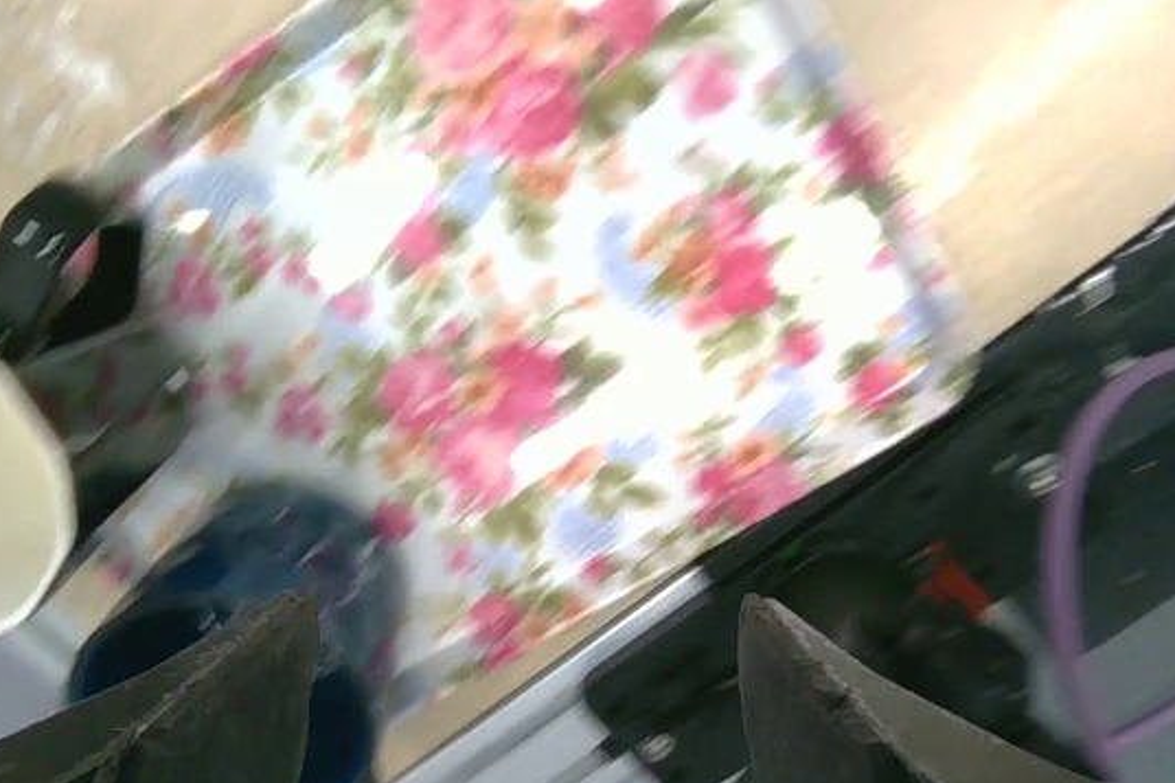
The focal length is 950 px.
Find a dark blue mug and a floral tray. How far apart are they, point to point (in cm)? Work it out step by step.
Dark blue mug: pixel (288, 542), depth ~ 29.6 cm
Floral tray: pixel (546, 273), depth ~ 30.9 cm
Offset in the image plane ~ 11.9 cm
Depth offset = 30.9 - 29.6 = 1.3 cm
Straight-line distance = sqrt(offset in the image plane**2 + depth offset**2) = sqrt(11.9**2 + 1.3**2) = 12.0 cm
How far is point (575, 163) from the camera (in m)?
0.297
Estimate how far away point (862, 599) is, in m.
0.300
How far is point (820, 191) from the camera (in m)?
0.302
